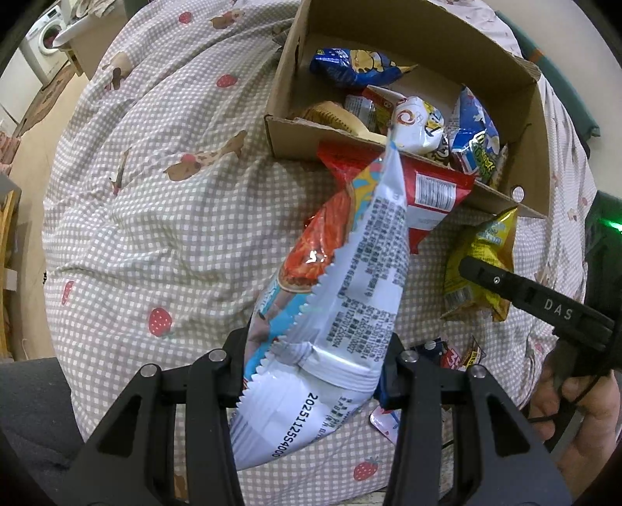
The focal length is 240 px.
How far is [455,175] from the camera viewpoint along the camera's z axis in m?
0.133

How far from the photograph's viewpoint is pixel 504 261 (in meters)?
0.145

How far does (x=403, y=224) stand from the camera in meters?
0.078

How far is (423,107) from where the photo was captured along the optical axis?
158 mm

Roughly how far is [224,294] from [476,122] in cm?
27.4

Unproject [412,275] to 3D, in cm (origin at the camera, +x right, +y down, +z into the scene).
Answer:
(8.7, 2.2, 19.3)

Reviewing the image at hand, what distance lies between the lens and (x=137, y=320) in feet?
0.466

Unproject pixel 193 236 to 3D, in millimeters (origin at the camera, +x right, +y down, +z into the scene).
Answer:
(-86, -10, 159)

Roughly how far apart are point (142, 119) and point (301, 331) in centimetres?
26.0

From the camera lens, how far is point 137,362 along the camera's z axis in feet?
0.420

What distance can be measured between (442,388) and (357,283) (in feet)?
0.162

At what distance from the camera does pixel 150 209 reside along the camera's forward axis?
15.7 centimetres

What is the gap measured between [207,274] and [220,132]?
13.3cm

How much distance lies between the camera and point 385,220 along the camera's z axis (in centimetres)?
7.6

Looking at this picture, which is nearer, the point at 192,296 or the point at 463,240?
the point at 192,296

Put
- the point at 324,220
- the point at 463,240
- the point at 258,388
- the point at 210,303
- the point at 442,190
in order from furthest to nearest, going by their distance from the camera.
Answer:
the point at 463,240 → the point at 210,303 → the point at 442,190 → the point at 324,220 → the point at 258,388

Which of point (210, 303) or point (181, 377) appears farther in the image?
point (210, 303)

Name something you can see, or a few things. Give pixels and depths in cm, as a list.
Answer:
- red bag (427, 194): 13.4 cm
- checked bedspread (155, 234): 15.8 cm
- box wall (295, 136): 14.1 cm
